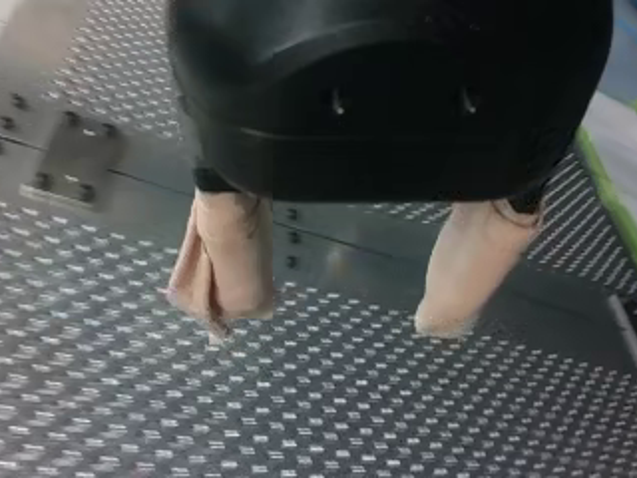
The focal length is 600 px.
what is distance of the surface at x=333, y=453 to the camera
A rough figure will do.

41 centimetres

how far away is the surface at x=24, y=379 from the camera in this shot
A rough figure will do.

35 centimetres

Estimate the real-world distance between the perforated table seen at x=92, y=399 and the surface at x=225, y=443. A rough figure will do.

8 centimetres

